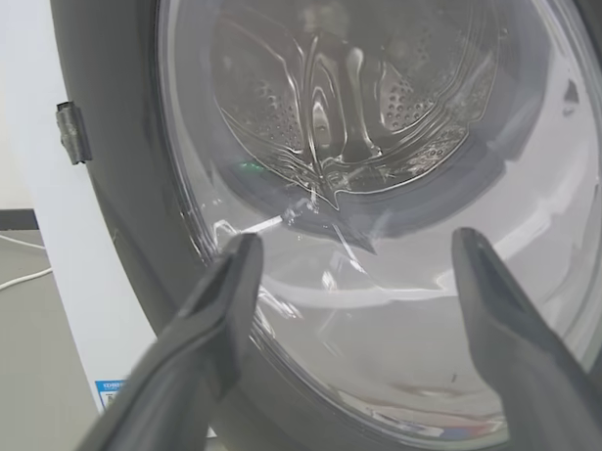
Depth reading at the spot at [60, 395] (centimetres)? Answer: Approximately 75.3 centimeters.
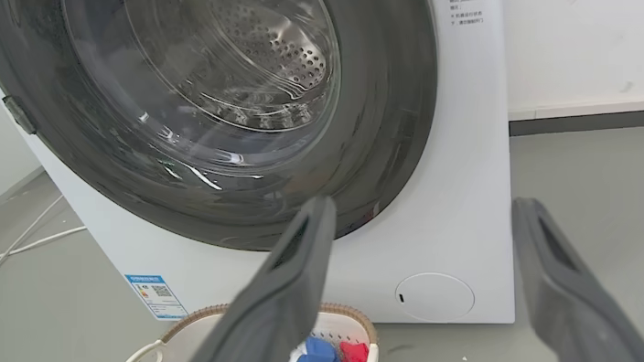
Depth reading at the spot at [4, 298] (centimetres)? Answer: Approximately 109.8 centimeters.
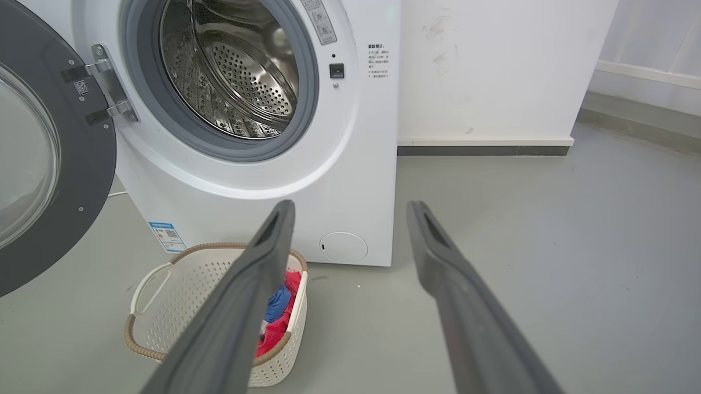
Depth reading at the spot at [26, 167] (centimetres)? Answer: Approximately 40.3 centimeters.
